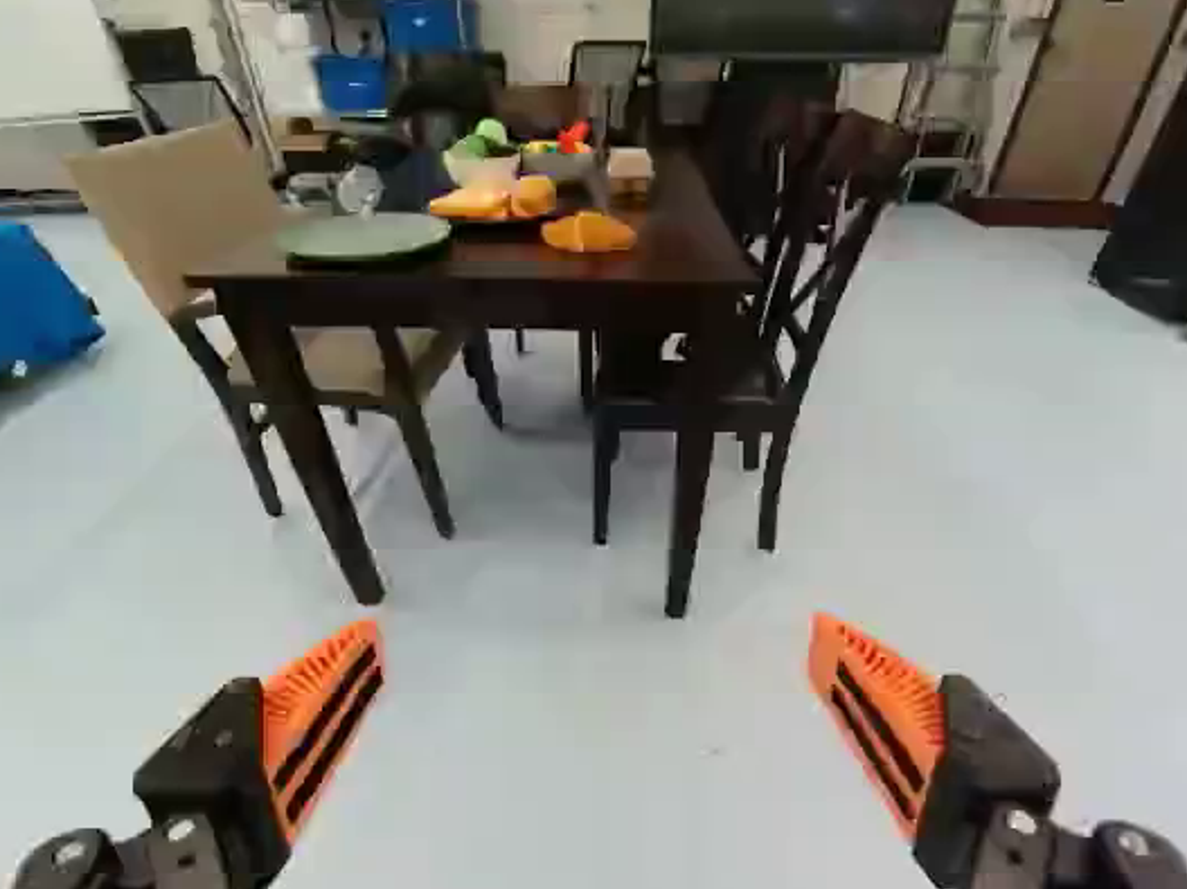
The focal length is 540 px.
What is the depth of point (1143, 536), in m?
1.37
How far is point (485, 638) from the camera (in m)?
1.14
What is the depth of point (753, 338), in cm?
127.1
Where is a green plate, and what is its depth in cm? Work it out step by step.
Location: (341, 239)
Edge pixels: (278, 242), (449, 234)
Size in the image = √((449 − 278)² + (242 − 234)²) = 171 px
True size ≈ 24.8 cm
Distance = focal length × true size ÷ size in the image = 540 × 24.8 ÷ 171 = 78.3 cm
